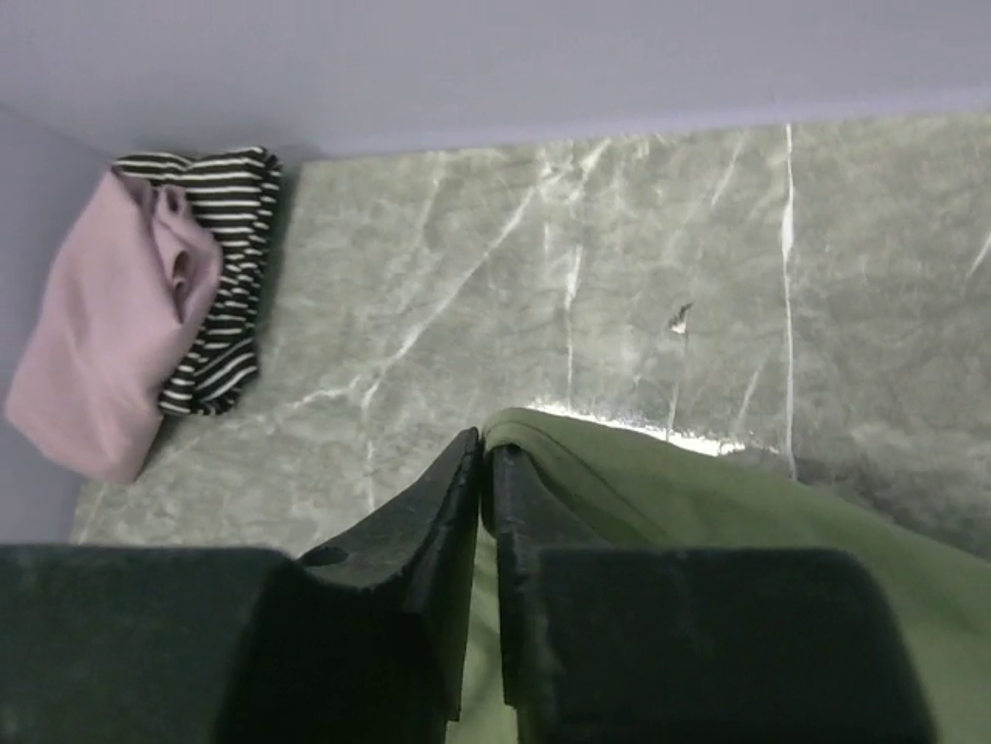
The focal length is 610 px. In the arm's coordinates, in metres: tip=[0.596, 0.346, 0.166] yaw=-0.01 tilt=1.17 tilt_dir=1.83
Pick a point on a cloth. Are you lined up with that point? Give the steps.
Cloth: pixel (135, 267)
Going straight down, the gripper lands at: (670, 471)
Gap right in the picture ≈ -0.341 m
Gap up in the picture ≈ 0.144 m
Picture right, in the arm's axes = (cos(yaw), sin(yaw)) = (cos(-0.01), sin(-0.01)) = (1.000, -0.010)
Picture up, in the arm's axes = (-sin(yaw), cos(yaw)) = (0.010, 1.000)
Move = gap right × picture right + gap up × picture up = -0.341 × (1.000, -0.010) + 0.144 × (0.010, 1.000) = (-0.340, 0.147) m
New position = tip + move = (0.596, 0.346) + (-0.340, 0.147) = (0.256, 0.493) m
Distance to move = √((-0.340)² + 0.147²) = 0.370 m
Lined up (within 0.02 m)? 0.370 ≥ 0.02, so no
